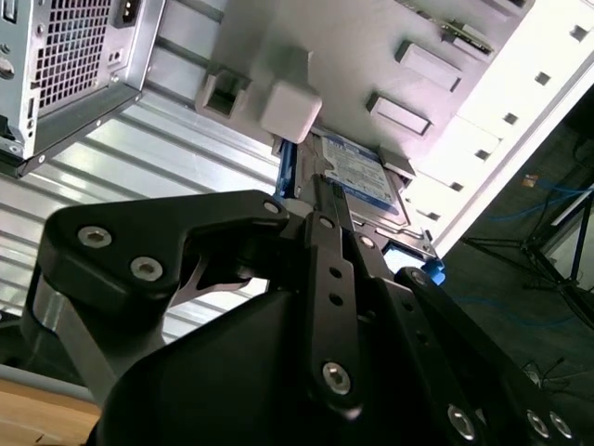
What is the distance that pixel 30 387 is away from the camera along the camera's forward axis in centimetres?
78.5

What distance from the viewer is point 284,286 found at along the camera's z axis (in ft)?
0.354

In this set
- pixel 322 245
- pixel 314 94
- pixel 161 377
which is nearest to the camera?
pixel 161 377

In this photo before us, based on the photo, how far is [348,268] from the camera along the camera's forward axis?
0.100m

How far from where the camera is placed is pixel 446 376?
2.95 inches

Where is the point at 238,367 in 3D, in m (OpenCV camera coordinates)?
(-0.010, 0.026, 0.066)

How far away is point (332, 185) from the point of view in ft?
0.532

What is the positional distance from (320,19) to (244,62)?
2.85 inches

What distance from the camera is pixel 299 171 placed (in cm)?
23.5

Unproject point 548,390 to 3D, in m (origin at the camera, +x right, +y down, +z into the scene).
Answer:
(1.297, 0.870, 1.863)

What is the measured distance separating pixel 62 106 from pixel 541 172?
139.0 cm

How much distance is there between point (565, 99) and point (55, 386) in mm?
1036

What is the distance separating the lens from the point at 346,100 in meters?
0.327

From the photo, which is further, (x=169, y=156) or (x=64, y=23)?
(x=169, y=156)

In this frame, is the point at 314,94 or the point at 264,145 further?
the point at 264,145

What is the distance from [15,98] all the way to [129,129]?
19.1 centimetres

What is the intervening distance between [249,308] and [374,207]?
6.93 inches

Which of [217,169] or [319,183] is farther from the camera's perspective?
[217,169]

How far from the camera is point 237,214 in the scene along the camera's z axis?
4.11 inches

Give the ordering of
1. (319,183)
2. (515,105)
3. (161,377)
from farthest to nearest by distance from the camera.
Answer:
(515,105)
(319,183)
(161,377)

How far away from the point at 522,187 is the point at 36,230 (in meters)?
1.371

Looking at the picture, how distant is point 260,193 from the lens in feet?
0.395

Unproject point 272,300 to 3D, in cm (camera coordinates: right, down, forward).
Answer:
(-0.6, 1.9, 8.7)
